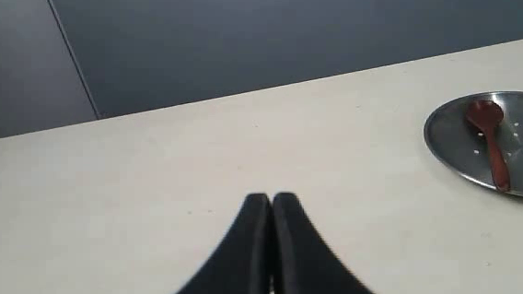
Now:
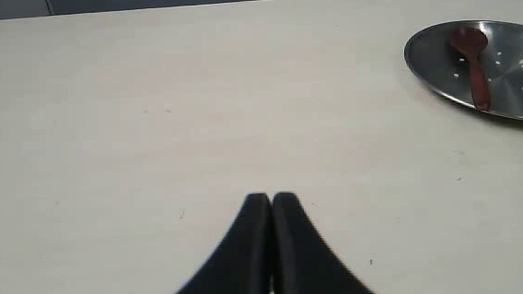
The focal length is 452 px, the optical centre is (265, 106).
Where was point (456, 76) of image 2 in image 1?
[476, 152]
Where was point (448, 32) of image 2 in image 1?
[464, 107]
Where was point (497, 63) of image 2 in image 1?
[515, 135]
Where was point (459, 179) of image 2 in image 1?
[487, 264]
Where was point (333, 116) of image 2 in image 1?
[363, 204]
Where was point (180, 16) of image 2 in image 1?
[213, 109]
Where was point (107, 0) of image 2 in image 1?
[145, 92]
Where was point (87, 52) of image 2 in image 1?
[134, 154]
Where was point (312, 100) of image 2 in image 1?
[342, 189]
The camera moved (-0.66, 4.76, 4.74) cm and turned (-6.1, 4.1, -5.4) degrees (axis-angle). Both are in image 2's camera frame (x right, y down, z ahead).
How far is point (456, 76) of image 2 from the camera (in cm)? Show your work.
In image 1: (476, 152)
Lens distortion: small
Without the rotation = (476, 152) rotated by (6.1, -4.1, 5.4) degrees = (434, 121)
Shift in y = 121 - 76 = 45 px
Pixels from centre = 121 - 106 = 15 px
Depth = (focal length × move down - pixels from centre × move ahead) / shift = (452 × 4.76 - 15 × 4.74) / 45 = (2151.52 - 71.1) / 45 = 2080.42 / 45 = 46.2 cm
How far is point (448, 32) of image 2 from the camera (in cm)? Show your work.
In image 1: (464, 107)
Lens distortion: small
Without the rotation = (464, 107) rotated by (6.1, -4.1, 5.4) degrees = (428, 76)
Shift in y = 76 - 32 = 44 px
Pixels from centre = 76 - 106 = -30 px
Depth = (focal length × move down - pixels from centre × move ahead) / shift = (452 × 4.76 - (-30) × 4.74) / 44 = (2151.52 - (-142.2)) / 44 = 2293.72 / 44 = 52.1 cm
